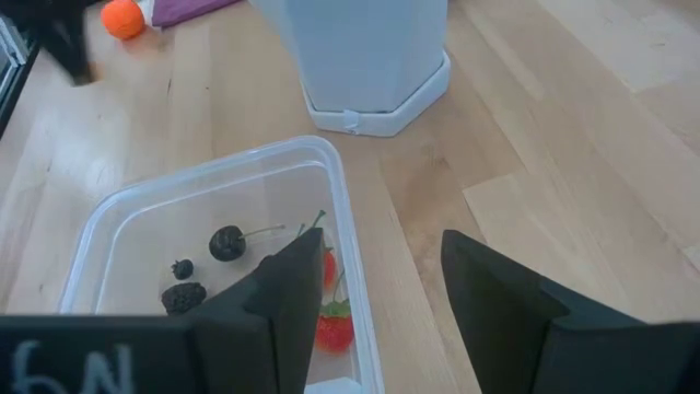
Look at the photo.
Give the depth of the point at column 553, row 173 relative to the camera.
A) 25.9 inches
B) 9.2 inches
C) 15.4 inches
B

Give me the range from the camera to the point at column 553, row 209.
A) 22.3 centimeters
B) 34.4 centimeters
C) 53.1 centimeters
A

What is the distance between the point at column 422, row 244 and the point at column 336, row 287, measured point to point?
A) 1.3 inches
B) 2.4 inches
B

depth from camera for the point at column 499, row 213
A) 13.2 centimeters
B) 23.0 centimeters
B

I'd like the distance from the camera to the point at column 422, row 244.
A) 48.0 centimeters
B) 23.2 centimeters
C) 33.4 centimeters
B

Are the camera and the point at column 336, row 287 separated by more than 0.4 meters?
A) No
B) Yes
A

